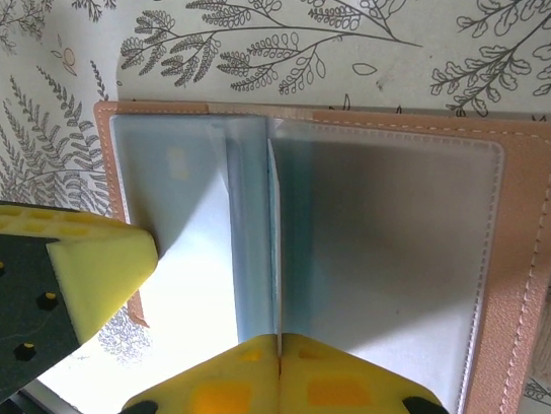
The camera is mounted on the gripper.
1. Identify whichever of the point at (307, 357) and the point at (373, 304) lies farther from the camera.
The point at (373, 304)
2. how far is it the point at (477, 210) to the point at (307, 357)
Approximately 2.1 inches
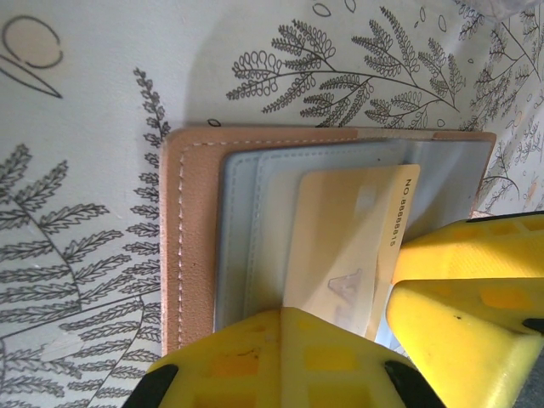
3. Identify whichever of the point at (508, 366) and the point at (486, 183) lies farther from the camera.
The point at (486, 183)
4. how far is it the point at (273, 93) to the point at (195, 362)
Approximately 2.4 inches
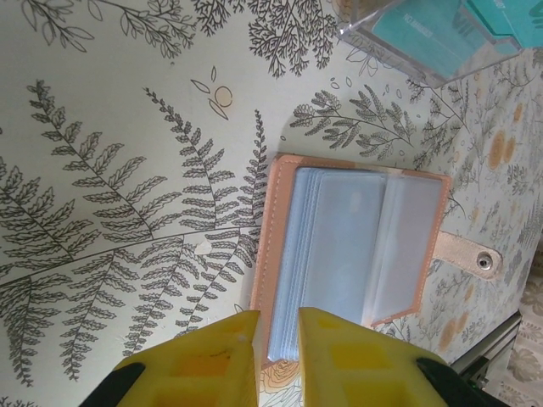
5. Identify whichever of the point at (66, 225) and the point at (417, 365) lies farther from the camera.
The point at (66, 225)
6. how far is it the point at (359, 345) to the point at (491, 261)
Approximately 7.4 inches
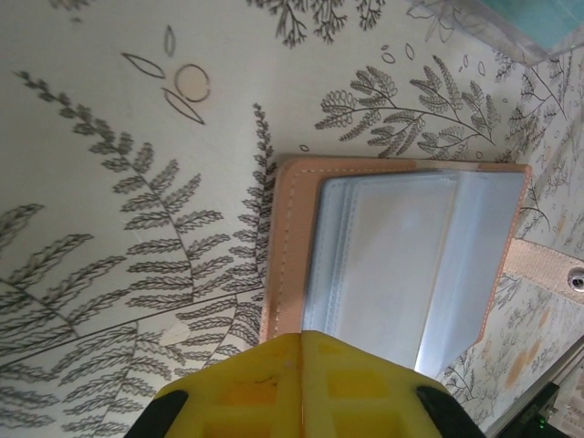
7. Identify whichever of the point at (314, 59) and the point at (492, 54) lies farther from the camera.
The point at (492, 54)
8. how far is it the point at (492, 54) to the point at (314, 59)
Approximately 3.7 inches
